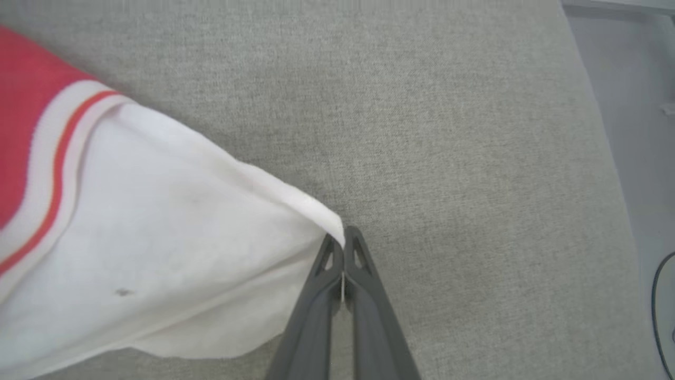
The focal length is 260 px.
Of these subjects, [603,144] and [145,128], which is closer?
[145,128]

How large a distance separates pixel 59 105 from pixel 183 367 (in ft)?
0.38

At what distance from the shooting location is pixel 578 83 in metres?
0.19

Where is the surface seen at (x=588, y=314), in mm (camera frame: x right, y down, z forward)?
(151, 75, 148)

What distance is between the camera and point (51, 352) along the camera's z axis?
0.10 metres

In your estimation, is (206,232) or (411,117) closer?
(206,232)

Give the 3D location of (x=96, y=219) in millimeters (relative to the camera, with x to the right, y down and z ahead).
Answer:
(-99, 13, 105)

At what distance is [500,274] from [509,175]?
0.06 meters

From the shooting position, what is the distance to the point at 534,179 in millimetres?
161

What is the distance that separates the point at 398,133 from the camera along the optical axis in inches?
5.82

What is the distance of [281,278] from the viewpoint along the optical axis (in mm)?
112

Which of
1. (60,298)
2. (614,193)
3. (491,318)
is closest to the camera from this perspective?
(60,298)

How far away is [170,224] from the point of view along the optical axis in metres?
0.11

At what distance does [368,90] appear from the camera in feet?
0.49

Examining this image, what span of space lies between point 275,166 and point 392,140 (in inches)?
2.60

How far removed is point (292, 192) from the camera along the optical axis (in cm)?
11.2

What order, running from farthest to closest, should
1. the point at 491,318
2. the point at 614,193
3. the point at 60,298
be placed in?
the point at 614,193 > the point at 491,318 > the point at 60,298

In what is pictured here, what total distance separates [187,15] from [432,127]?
0.15 meters

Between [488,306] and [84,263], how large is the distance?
0.19 m

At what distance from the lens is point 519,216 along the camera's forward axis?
0.15m

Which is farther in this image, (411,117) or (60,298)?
(411,117)

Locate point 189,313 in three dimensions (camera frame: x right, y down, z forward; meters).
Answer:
(-0.062, 0.052, 0.108)
